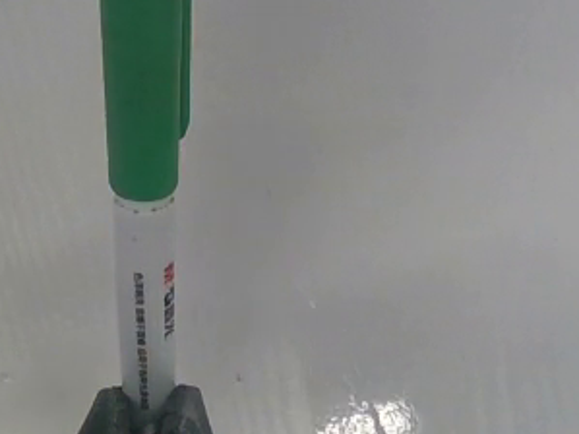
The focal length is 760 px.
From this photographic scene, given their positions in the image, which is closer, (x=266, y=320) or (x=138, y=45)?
(x=138, y=45)

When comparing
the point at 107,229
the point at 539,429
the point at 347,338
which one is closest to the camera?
the point at 107,229

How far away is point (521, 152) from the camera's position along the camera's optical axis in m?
0.223

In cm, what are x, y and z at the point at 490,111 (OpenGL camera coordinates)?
(5.5, 2.9, -21.9)

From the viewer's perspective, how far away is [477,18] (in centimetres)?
21.7

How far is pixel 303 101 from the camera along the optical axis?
201 millimetres

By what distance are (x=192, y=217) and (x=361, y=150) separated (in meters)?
0.049

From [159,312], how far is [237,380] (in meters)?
0.077

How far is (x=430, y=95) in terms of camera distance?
0.213 m

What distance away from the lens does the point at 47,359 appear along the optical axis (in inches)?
7.09

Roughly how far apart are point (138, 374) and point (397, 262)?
0.100 m

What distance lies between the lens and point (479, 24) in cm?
21.7

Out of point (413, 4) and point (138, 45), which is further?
point (413, 4)

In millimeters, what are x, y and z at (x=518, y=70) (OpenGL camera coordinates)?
(63, 40, -222)

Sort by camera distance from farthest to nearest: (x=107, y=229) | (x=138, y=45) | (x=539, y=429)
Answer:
(x=539, y=429) → (x=107, y=229) → (x=138, y=45)

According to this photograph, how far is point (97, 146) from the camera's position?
18.3 centimetres

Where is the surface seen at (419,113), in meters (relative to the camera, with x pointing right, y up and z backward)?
(0.034, 0.028, -0.212)

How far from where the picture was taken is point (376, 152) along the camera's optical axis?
20.8 centimetres

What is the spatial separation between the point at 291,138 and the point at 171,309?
8.3 centimetres

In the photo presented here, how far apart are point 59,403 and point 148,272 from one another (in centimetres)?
8.0

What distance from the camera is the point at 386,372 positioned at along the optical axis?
211mm

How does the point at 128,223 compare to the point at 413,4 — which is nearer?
the point at 128,223

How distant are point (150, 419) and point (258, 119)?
95 mm
